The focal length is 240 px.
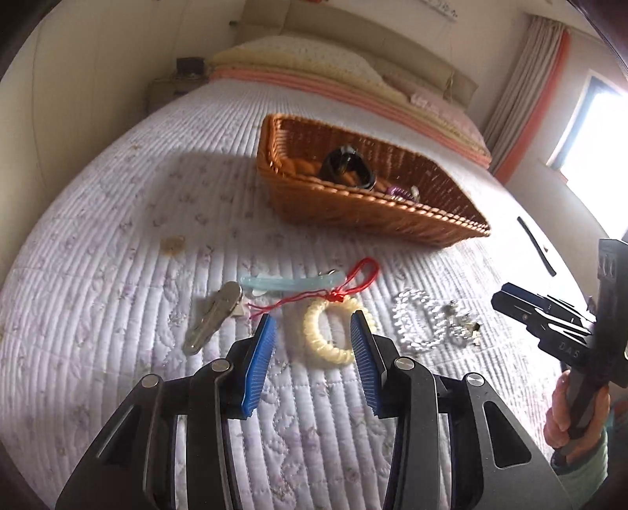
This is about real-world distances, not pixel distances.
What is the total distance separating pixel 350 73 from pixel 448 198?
0.959m

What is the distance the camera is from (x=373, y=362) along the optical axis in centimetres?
8.1

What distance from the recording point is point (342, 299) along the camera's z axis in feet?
0.539

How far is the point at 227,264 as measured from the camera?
177 mm

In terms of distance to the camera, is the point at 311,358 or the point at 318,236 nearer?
the point at 311,358

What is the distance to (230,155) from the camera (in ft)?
0.949

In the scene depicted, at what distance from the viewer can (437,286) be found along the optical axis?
0.236 meters

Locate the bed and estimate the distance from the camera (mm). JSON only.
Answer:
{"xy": [118, 275], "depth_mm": 137}

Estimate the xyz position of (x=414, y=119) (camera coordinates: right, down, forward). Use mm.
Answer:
(532, -741, 1046)

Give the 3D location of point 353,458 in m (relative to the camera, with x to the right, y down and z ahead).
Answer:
(0.024, 0.119, 0.108)

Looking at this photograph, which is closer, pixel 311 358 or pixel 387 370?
pixel 387 370

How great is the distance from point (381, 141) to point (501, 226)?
1.483 ft

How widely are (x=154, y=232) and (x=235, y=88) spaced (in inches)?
29.27

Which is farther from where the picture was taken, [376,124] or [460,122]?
[460,122]

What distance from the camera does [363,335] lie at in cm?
9.8

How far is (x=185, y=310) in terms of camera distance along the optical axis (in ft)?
0.466

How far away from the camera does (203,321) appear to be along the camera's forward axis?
0.141 meters

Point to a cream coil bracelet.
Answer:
(328, 334)

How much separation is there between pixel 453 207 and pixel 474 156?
1.374 meters
